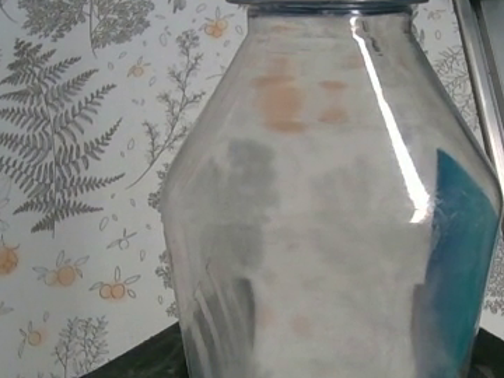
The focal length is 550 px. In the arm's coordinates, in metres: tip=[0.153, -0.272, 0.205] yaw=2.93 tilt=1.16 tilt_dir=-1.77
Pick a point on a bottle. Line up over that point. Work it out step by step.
Bottle: at (331, 200)
Where the gripper would land: (332, 292)
Gap right in the picture: about 0.002 m
Gap up in the picture: about -0.002 m
Picture right, in the arm's axes = (cos(yaw), sin(yaw)) = (cos(2.93), sin(2.93)) = (-0.978, 0.210)
Picture up, in the arm's axes = (-sin(yaw), cos(yaw)) = (-0.210, -0.978)
Move = gap right * picture right + gap up * picture up = 0.002 * (-0.978, 0.210) + (-0.002) * (-0.210, -0.978) = (-0.002, 0.002) m
Target = tip + move = (0.153, -0.272) + (-0.002, 0.002) = (0.151, -0.270) m
Length of the move = sqrt((-0.002)^2 + 0.002^2) = 0.003 m
Lined up to begin with (within 0.02 m)? 0.003 < 0.02, so yes
